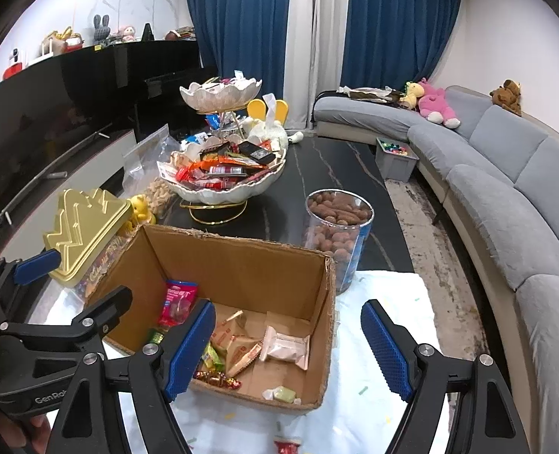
far object the spot at pixel (132, 205) vs the spot at pixel (164, 102) ... the spot at pixel (164, 102)
far object the spot at pixel (379, 262) vs the spot at pixel (425, 77) ... the spot at pixel (425, 77)
far object the spot at pixel (412, 214) vs the spot at pixel (316, 225) ... the spot at pixel (412, 214)
estimated depth of the spot at pixel (338, 120) ... 159.9 cm
the spot at pixel (132, 205) / the spot at pixel (164, 102) distance ... 155.5 cm
